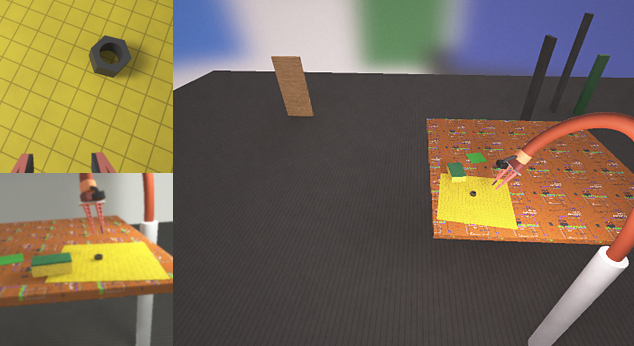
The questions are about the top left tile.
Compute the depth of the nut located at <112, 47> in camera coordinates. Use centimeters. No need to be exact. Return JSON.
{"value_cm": 19}
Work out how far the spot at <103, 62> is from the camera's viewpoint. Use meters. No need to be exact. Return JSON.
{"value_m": 0.18}
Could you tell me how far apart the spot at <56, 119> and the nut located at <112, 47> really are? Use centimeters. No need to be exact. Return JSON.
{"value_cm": 7}
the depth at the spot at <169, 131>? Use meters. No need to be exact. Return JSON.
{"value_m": 0.18}
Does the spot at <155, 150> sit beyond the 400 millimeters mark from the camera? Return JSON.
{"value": false}
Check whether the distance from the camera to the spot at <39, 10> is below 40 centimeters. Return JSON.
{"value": true}
